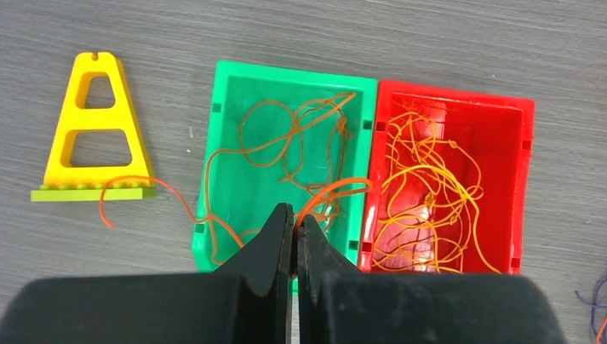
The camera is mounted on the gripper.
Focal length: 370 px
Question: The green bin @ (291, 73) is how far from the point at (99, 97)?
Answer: 19.9 cm

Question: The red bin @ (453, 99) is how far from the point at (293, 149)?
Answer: 14.5 cm

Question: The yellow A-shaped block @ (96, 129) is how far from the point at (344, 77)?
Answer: 22.6 cm

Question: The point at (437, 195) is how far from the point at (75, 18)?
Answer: 37.9 cm

